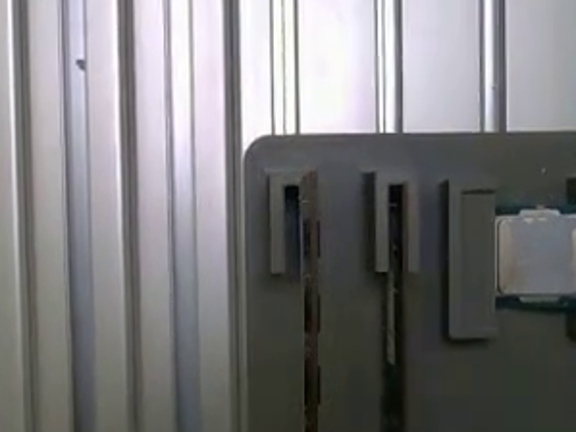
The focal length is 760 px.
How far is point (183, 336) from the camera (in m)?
0.291
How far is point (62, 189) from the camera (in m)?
0.288
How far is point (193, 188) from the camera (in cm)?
28.8
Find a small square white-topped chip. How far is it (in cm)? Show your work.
Position in the image: (540, 242)
Edge pixels: (543, 209), (543, 301)
Size in the image = 301 - 209 = 92 px
Real size ≈ 3.3 cm
Depth = focal length * real size / size in the image = 760 * 3.3 / 92 = 27.3 cm
